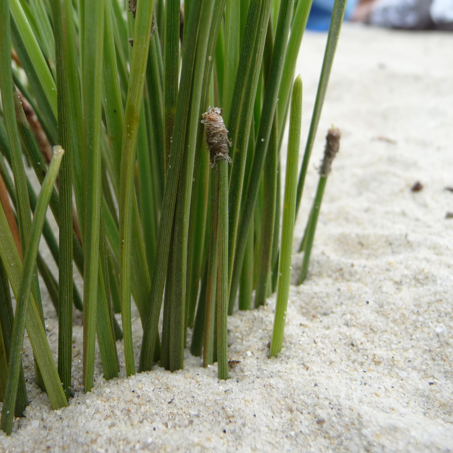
Tip to tip, the reddish dried leaf tip at (x=216, y=135) measures about 1.7 cm.
A gripper closing on the reddish dried leaf tip at (x=216, y=135) needs an opening of about 0.7 cm.
Along the camera's viewing axis, the reddish dried leaf tip at (x=216, y=135) is 17.8 cm out.
